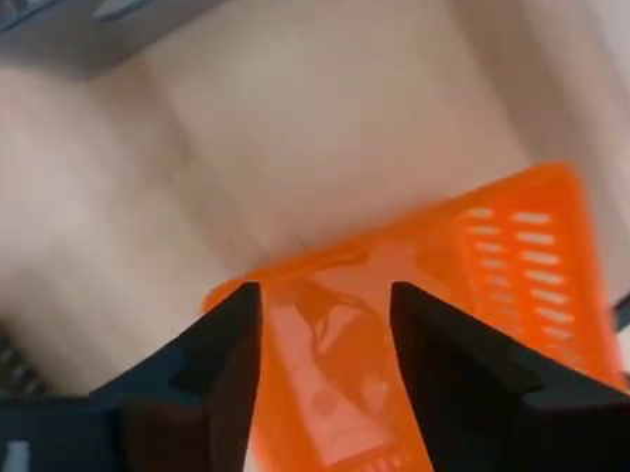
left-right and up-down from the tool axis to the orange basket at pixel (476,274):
Right by 0.063 metres, down by 0.028 metres
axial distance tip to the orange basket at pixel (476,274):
0.066 metres
